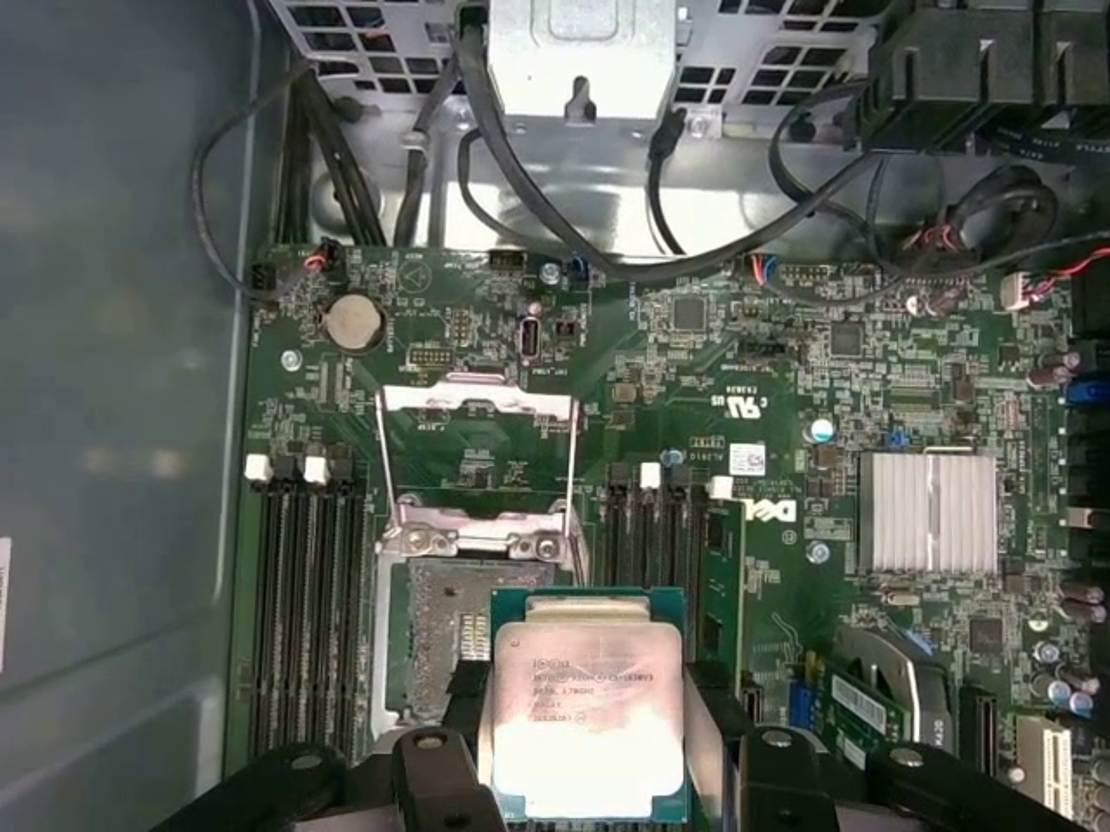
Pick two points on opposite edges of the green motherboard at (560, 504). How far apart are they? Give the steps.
Physical size ≈ 29.7 cm
Opposite edges: (239, 510), (1059, 497)
Size in the image = √((1059 − 239)² + (510 − 497)²) = 820 px
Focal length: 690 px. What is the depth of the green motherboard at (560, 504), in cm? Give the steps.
Distance = focal length × physical size ÷ size in the image = 690 × 29.7 ÷ 820 = 25.0 cm
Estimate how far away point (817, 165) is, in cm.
27.1
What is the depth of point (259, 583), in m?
0.245
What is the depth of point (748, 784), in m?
0.095
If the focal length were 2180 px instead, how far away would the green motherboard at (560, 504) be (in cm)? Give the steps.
Distance = focal length × physical size ÷ size in the image = 2180 × 29.7 ÷ 820 = 79.0 cm
